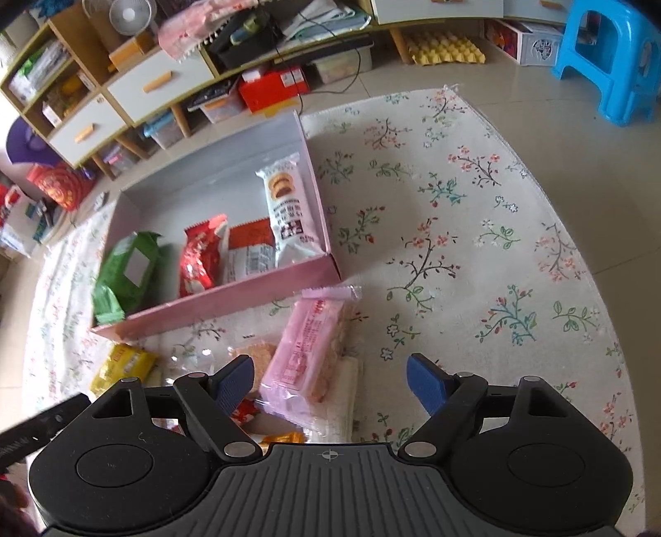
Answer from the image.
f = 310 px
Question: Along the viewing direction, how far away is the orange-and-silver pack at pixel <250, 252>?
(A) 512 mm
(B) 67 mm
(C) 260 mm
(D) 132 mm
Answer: C

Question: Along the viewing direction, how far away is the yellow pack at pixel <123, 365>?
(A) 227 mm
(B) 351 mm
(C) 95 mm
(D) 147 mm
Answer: A

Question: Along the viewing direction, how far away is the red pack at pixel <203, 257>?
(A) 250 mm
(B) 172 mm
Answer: A

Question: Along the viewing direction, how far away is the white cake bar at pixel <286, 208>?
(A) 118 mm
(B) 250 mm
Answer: B

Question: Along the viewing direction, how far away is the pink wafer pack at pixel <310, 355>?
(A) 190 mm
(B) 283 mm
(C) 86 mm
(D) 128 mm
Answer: A

